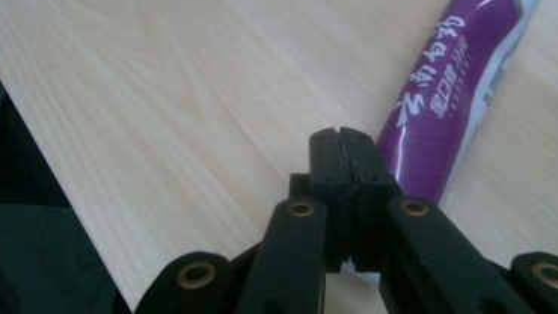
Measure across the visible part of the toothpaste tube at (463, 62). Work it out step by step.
Actual span ≈ 3.7 cm
Opposite edges: (426, 44), (499, 80)
Span in the image = sqrt((499 - 426)^2 + (80 - 44)^2) = 81 px
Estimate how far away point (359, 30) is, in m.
0.162
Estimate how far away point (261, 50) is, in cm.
15.9
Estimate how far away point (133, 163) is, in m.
0.140
